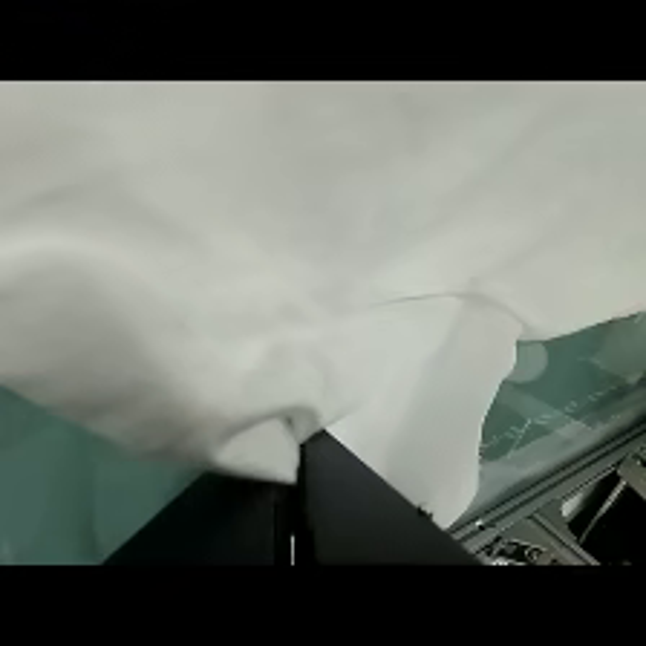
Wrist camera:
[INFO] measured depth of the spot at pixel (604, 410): 483 mm
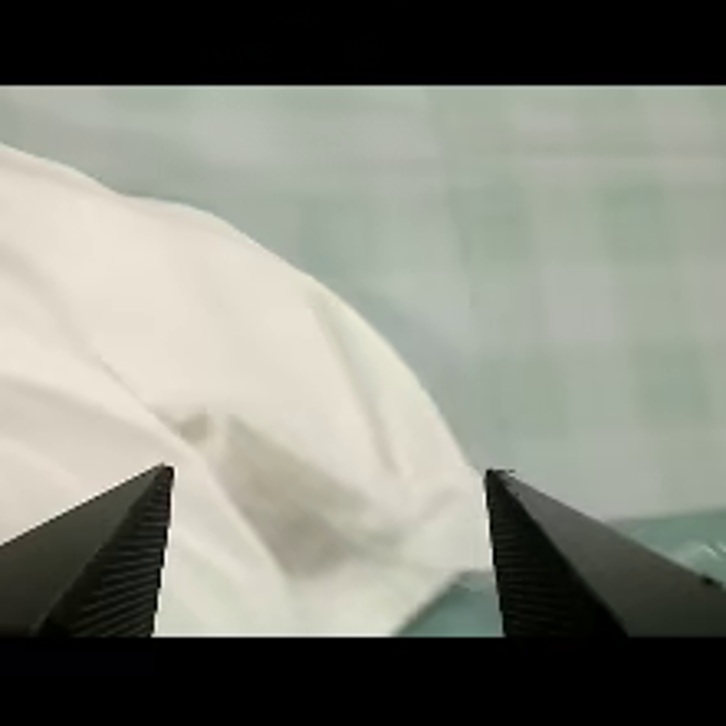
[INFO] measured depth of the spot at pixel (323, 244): 365 mm
